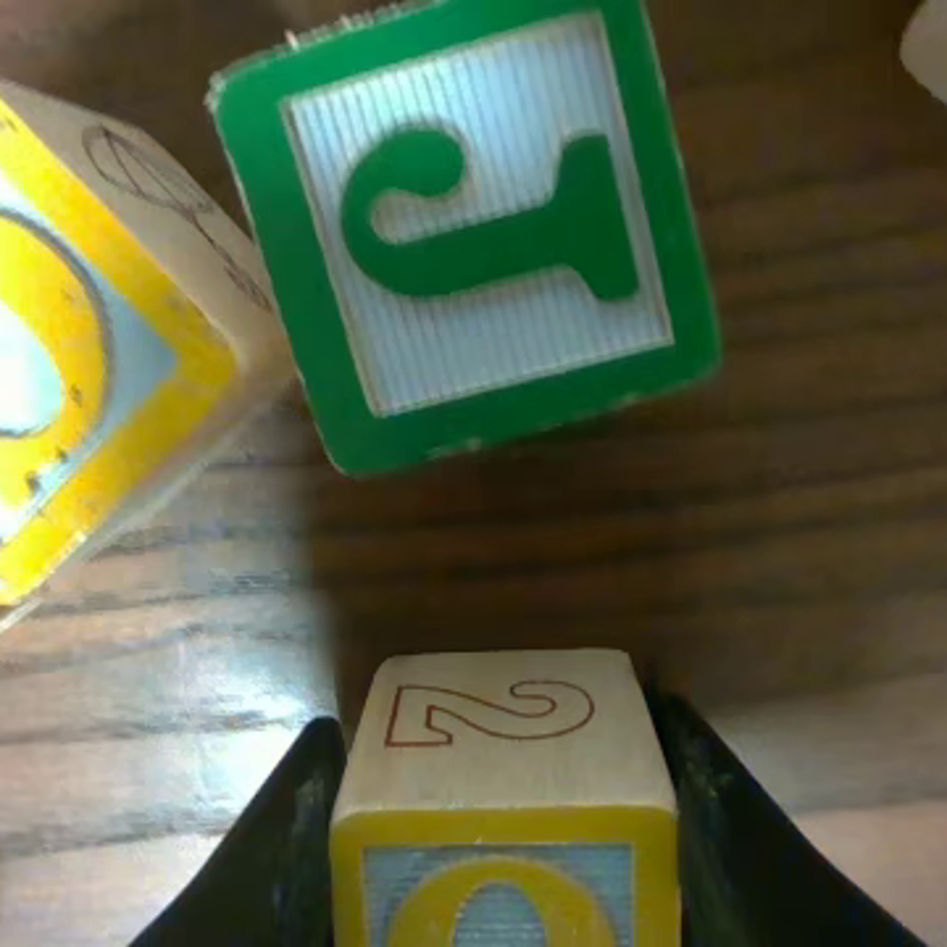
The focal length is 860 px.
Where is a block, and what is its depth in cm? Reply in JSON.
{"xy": [456, 153], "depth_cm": 5.9}
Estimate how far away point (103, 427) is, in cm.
6.4
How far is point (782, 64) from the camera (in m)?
0.084
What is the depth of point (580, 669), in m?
0.094
